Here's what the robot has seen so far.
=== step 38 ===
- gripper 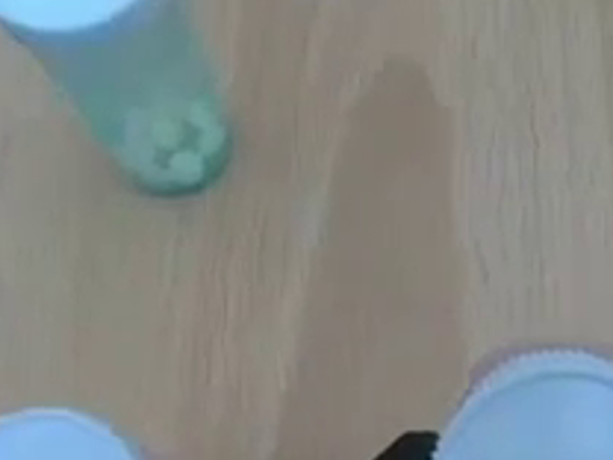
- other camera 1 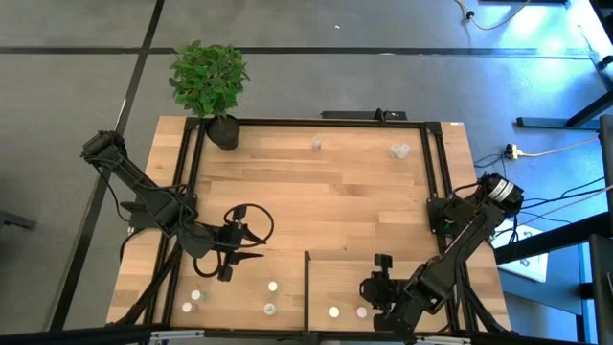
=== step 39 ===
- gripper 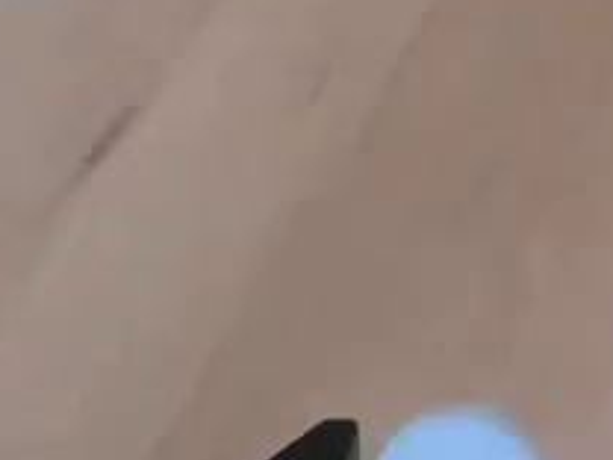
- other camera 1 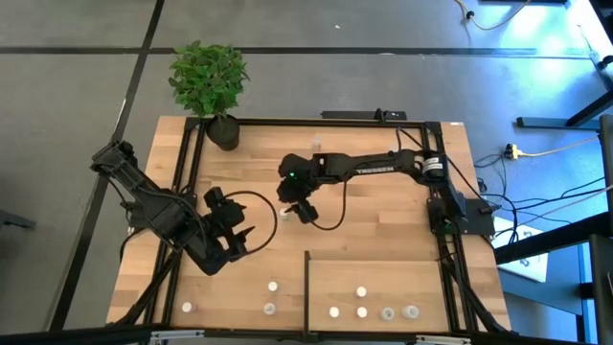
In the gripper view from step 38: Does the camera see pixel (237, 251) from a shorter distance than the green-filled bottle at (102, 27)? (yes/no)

no

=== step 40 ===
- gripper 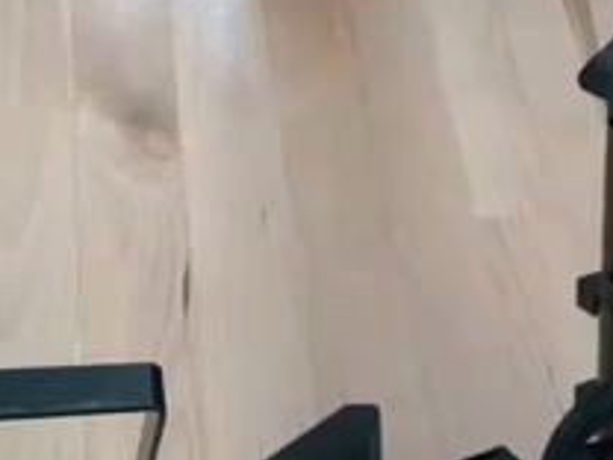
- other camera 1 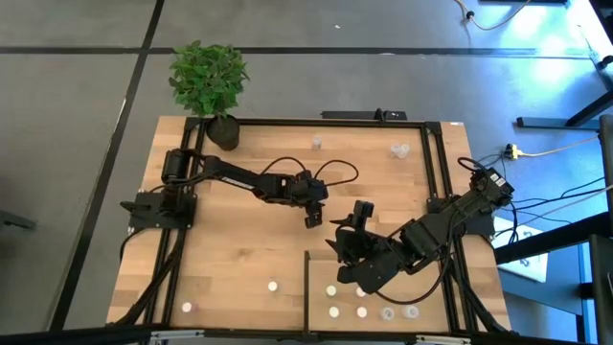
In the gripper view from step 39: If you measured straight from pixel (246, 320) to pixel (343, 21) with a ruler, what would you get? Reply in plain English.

Straight-line distance, pixel (246, 320) to pixel (343, 21): 8.1 cm.

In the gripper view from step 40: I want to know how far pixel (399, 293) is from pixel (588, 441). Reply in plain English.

Straight-line distance, pixel (399, 293) to pixel (588, 441): 17.1 cm.

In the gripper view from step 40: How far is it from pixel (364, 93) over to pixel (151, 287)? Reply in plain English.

The real-world distance between pixel (364, 93) and pixel (151, 287) is approximately 16.1 cm.

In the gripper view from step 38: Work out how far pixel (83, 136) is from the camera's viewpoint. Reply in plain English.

Seen from the camera, pixel (83, 136) lies at a depth of 20.2 cm.

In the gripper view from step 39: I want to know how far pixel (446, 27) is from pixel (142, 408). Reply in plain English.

The distance from pixel (446, 27) to pixel (142, 408) is 11.8 cm.

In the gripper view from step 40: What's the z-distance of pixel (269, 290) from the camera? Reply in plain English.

Relative to the camera, pixel (269, 290) sits at a depth of 43.3 cm.

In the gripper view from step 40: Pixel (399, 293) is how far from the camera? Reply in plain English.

The range from the camera to pixel (399, 293) is 44.8 cm.

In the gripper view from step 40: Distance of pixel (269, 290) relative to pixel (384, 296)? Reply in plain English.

In the real scene, pixel (384, 296) and pixel (269, 290) are separated by 5.4 cm, point to point.

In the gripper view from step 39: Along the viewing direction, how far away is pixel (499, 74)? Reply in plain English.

The camera is separated from pixel (499, 74) by 23.6 cm.

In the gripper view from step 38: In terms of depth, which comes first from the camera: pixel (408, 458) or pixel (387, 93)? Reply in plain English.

Looking at pixel (408, 458) and pixel (387, 93), the camera sits closer to pixel (408, 458).

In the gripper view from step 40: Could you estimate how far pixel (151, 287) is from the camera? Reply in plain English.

Pixel (151, 287) appears at a camera distance of 42.2 cm.

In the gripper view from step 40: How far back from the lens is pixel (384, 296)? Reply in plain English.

In camera coordinates, pixel (384, 296) has a depth of 44.5 cm.

